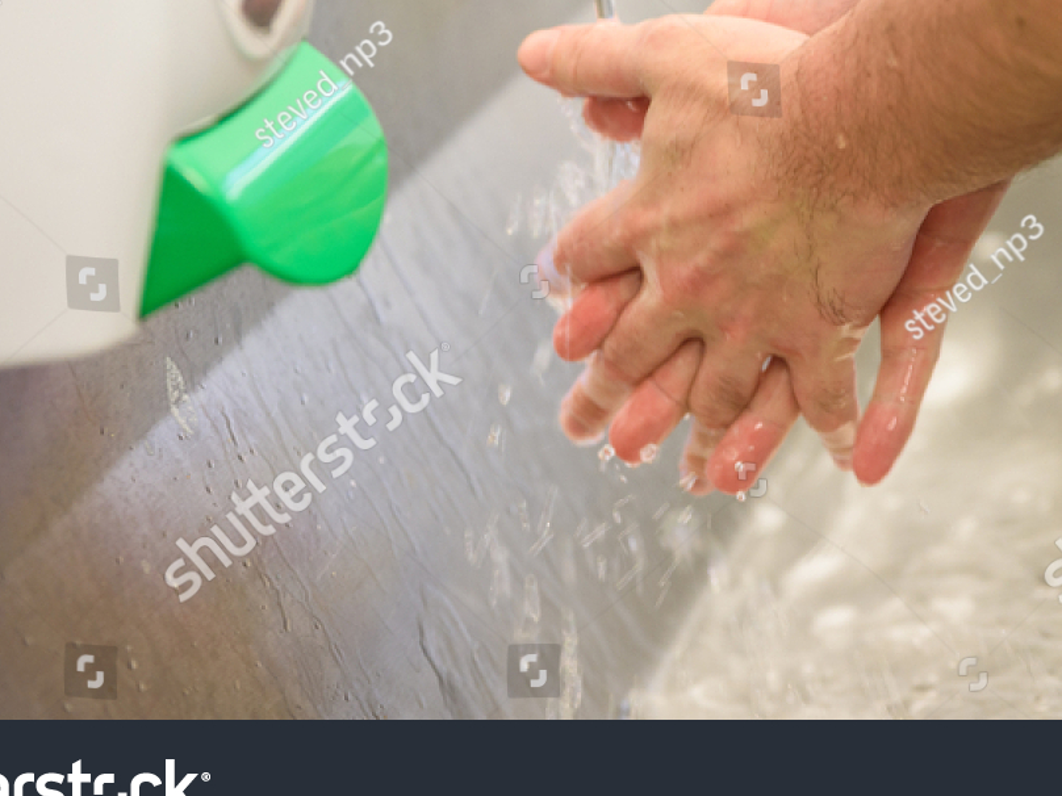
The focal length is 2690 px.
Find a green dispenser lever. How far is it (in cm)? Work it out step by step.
Location: (274, 185)
Edge pixels: (143, 290), (368, 109)
Size in pixels = √((368 - 143)² + (290 - 109)²) = 289 px
Physical size ≈ 9.6 cm
Distance = focal length × physical size / size in pixels = 2690 × 9.6 / 289 = 89.4 cm
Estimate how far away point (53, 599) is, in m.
0.969
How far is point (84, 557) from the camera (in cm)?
98.0
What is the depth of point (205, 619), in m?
1.015
